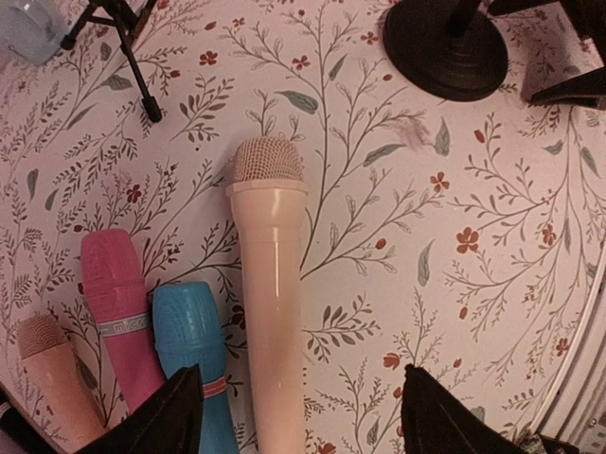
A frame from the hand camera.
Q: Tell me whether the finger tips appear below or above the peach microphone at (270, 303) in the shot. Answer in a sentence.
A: The finger tips appear below the peach microphone at (270, 303) in the shot.
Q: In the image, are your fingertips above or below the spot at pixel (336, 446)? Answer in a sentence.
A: The fingertips appear above the spot at pixel (336, 446) in the image.
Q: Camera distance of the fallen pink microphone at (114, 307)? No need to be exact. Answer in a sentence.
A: The depth is 18 cm.
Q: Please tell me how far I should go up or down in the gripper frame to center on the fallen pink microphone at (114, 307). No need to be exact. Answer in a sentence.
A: It's 4 cm down in the gripper's frame.
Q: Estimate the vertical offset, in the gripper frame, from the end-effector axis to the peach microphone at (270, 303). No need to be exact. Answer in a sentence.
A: It's 3 cm down in the gripper's frame.
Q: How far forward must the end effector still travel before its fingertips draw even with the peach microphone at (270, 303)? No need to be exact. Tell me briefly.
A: Around 8 cm forward.
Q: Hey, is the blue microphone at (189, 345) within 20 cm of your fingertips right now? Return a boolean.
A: true
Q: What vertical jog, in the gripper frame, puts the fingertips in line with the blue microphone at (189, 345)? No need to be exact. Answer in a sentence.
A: Shift 5 cm down.
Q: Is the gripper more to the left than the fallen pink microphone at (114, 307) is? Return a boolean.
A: false
